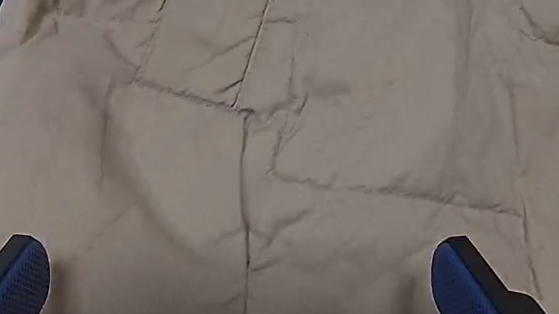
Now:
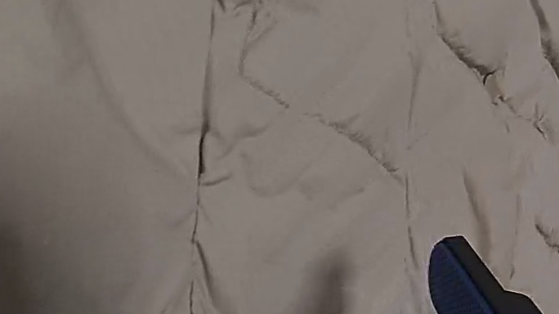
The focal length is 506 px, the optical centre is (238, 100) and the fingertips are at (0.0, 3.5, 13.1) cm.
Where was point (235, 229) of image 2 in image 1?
[285, 302]
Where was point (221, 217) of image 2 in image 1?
[267, 295]
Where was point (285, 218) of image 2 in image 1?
[337, 285]
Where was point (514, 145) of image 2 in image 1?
out of view
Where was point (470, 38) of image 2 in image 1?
out of view
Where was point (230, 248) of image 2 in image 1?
out of view
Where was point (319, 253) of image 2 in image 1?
[383, 309]
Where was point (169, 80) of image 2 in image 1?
[210, 197]
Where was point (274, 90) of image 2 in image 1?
[310, 177]
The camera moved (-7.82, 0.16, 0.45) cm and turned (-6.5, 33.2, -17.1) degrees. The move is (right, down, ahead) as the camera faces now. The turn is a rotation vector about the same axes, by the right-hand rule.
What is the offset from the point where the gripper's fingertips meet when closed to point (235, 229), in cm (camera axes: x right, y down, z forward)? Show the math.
Match in image 1: (285, 302)
Lens distortion: large, but it has little effect on this depth
Corrected for the turn = (285, 302) rotated by (6.5, -33.2, 17.1) degrees = (-86, 221)
Shift in x = -86 − 235 = -321 px
Pixels from centre = -86 − 238 = -324 px
Depth = (focal length × move right − pixels from centre × move ahead) / shift = (506 × (-7.82) − (-324) × 0.45) / (-321) = (-3956.92 − (-145.8)) / (-321) = -3811.12 / (-321) = 11.9 cm
Right of the camera = (x − centre x) × depth / focal length = (235 − 238) × 11.9 / 506 = -0.1 cm
Down from the camera = (y − centre y) × depth / focal length = (229 − 100) × 11.9 / 506 = 3.0 cm
From the fingertips = (right, down, depth) − fingertips = (-0.1, 3.0, 11.9) − (0.0, 3.5, 13.1) = (-0.1, -0.5, -1.2) cm
Between the fingers? yes
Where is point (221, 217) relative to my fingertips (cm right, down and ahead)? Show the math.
Match in image 1: (267, 295)
Lens distortion: small
Corrected for the turn = (267, 295) rotated by (6.5, -33.2, 17.1) degrees = (-107, 211)
Shift in x = -107 − 221 = -328 px
Pixels from centre = -107 − 238 = -345 px
Depth = (focal length × move right − pixels from centre × move ahead) / shift = (506 × (-7.82) − (-345) × 0.45) / (-328) = (-3956.92 − (-155.25)) / (-328) = -3801.67 / (-328) = 11.6 cm
Right of the camera = (x − centre x) × depth / focal length = (221 − 238) × 11.6 / 506 = -0.4 cm
Down from the camera = (y − centre y) × depth / focal length = (217 − 100) × 11.6 / 506 = 2.7 cm
From the fingertips = (right, down, depth) − fingertips = (-0.4, 2.7, 11.6) − (0.0, 3.5, 13.1) = (-0.4, -0.8, -1.5) cm
Between the fingers? maybe
